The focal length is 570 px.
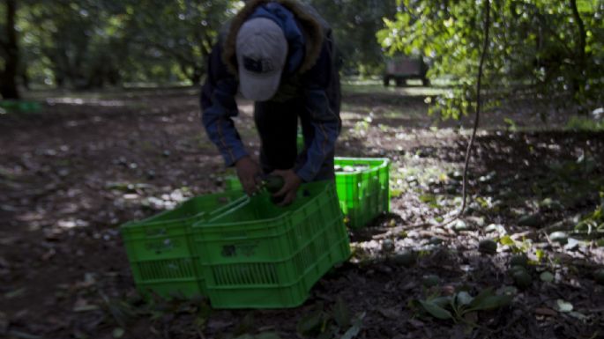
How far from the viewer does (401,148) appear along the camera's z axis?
279 inches

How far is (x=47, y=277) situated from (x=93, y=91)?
84.5 ft

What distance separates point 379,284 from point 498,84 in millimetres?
3510

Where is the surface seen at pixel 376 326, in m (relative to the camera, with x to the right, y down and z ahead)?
(0.31, 0.65, 2.36)

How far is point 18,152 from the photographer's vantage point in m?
6.73

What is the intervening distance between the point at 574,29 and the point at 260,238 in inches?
152

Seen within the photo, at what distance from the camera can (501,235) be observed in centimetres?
343

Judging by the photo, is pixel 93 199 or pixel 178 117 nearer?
pixel 93 199

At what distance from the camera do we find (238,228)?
243 centimetres

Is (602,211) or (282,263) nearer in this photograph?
(282,263)

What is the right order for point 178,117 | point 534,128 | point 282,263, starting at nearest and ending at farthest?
point 282,263, point 534,128, point 178,117

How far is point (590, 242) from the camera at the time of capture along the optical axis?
3127 millimetres

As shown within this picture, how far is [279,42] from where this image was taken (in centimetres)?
236

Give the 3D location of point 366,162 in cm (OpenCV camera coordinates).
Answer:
(48, -5, 429)

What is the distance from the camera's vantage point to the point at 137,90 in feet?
83.4

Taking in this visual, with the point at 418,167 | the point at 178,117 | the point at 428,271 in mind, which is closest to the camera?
the point at 428,271

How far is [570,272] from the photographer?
2760 millimetres

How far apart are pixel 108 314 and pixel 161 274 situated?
299mm

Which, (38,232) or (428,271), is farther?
(38,232)

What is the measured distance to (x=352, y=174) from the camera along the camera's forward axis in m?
3.54

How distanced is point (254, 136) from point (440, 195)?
4220 mm

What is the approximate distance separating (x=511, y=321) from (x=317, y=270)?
90cm

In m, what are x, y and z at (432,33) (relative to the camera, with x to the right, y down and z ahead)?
(1.13, -1.18, 4.98)
